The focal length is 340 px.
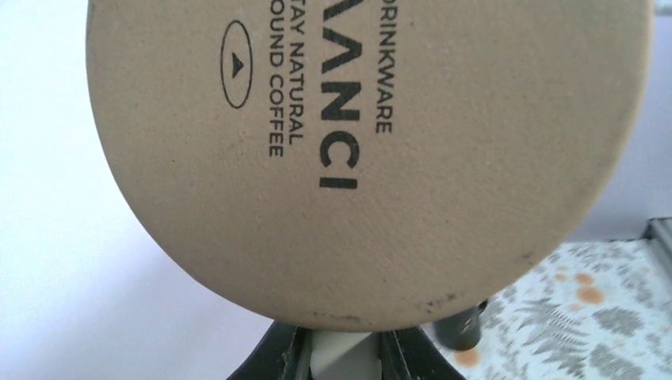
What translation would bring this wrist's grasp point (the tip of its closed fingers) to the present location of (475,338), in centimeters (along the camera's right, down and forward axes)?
(23.5, 22.1, 48.8)

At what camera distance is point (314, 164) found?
0.057m

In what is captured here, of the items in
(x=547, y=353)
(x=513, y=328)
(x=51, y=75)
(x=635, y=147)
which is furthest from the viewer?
(x=635, y=147)

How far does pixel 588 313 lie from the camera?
58.0 centimetres

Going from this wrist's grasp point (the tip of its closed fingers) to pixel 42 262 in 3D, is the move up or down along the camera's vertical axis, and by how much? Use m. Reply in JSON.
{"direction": "down", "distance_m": 0.047}

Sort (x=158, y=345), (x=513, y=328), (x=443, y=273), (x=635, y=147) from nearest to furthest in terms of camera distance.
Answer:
(x=443, y=273) < (x=158, y=345) < (x=513, y=328) < (x=635, y=147)

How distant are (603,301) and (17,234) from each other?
0.850 m

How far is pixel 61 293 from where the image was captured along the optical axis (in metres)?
0.385

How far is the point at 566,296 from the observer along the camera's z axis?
2.035 ft

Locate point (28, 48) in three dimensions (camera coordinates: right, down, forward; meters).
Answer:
(-0.361, -0.164, 0.398)

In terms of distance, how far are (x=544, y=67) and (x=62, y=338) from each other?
51.1cm

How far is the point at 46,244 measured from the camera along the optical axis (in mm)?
379

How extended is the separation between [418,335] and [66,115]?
509mm

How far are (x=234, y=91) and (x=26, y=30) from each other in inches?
20.26

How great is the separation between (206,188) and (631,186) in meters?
0.889

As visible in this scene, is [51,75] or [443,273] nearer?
[443,273]

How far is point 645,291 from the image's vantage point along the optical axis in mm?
584

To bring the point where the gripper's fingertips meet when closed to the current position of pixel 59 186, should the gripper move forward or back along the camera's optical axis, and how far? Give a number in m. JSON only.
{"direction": "forward", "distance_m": 0.302}

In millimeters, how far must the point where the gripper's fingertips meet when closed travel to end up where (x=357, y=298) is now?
40

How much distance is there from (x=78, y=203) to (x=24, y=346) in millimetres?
157

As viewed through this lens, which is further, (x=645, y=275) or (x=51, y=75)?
(x=645, y=275)

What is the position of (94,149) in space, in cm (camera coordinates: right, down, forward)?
(-31.2, -5.1, 43.6)

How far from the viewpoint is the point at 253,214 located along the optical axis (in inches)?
2.36

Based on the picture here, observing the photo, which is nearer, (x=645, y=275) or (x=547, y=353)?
(x=547, y=353)

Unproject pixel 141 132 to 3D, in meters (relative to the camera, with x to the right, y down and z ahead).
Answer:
(-0.035, -0.010, 0.062)

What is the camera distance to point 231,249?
0.062m

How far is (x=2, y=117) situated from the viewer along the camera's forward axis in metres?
0.374
